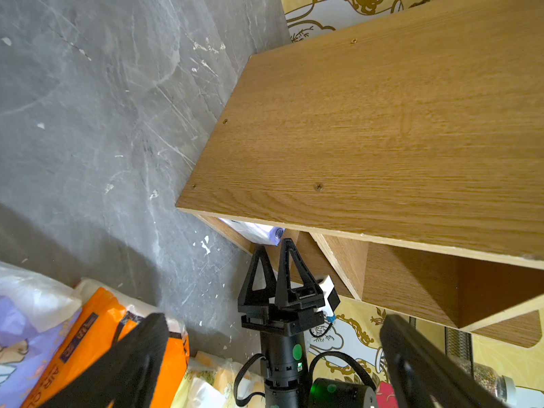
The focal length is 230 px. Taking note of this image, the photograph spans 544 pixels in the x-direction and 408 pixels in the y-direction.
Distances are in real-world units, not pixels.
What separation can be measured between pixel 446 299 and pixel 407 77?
344 mm

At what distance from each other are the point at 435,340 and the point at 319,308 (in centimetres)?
58.6

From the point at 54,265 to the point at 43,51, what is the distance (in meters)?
0.150

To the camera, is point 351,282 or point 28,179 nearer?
point 28,179

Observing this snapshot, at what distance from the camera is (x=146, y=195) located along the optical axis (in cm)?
23.6

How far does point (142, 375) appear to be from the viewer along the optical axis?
0.086m

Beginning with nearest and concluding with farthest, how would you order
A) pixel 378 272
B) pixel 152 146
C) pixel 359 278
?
pixel 152 146 → pixel 359 278 → pixel 378 272

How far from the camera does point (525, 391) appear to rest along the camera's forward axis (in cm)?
57.6

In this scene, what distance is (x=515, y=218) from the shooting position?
133 mm

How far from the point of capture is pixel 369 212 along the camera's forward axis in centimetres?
17.0

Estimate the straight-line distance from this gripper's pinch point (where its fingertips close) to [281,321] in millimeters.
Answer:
187

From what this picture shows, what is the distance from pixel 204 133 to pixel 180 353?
228 mm

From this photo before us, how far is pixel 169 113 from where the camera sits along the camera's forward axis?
0.251 m

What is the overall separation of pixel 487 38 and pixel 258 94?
228mm

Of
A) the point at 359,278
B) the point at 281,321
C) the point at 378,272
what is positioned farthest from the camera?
the point at 378,272

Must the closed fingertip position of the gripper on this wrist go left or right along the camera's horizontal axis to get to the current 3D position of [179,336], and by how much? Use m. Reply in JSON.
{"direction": "left", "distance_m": 0.080}

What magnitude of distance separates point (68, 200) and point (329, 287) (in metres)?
0.332

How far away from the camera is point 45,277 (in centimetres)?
14.2

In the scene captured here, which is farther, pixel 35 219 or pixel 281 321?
pixel 281 321

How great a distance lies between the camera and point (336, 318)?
813 mm

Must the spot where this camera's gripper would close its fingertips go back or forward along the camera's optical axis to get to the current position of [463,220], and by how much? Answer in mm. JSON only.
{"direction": "forward", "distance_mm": 47}

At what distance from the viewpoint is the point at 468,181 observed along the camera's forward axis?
15.0cm

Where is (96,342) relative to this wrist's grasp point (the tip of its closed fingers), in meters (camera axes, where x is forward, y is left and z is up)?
(0.051, 0.113, -0.036)

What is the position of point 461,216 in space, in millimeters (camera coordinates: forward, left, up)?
(144, -119, -7)

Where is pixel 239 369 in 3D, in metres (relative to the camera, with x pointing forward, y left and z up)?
(0.329, 0.047, -0.220)

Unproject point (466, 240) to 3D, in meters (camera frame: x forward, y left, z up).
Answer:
(0.138, -0.117, -0.020)
